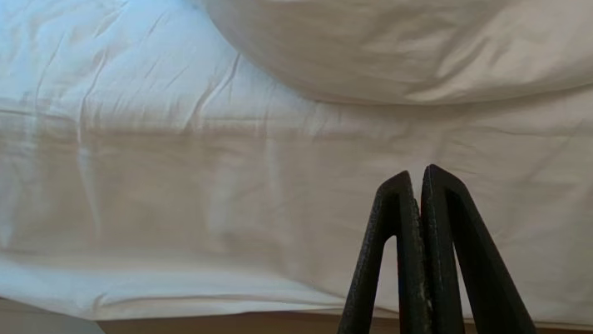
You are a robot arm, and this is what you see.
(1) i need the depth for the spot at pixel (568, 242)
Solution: 42.8 cm
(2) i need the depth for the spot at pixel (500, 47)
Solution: 37.6 cm
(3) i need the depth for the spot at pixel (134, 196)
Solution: 54.5 cm
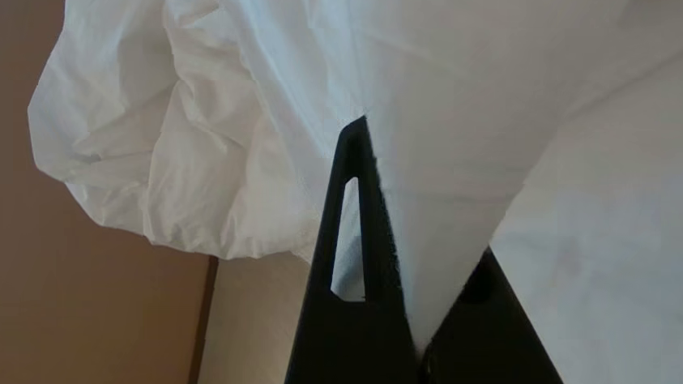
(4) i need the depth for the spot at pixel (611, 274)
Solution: 27.7 cm
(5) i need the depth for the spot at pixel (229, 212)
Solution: 57.3 cm
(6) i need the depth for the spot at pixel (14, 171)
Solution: 164.6 cm
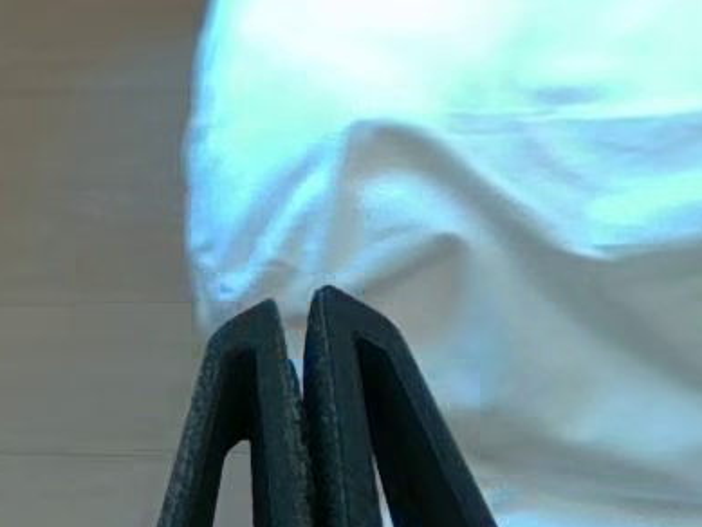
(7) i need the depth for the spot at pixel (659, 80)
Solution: 45.6 cm
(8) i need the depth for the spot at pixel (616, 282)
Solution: 47.2 cm
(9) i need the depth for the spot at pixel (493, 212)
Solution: 45.8 cm
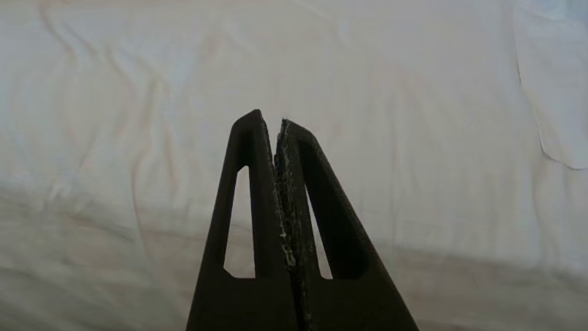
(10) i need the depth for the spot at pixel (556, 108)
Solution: 37.6 cm
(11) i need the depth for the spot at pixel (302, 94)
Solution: 36.5 cm
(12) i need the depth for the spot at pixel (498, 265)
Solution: 32.0 cm
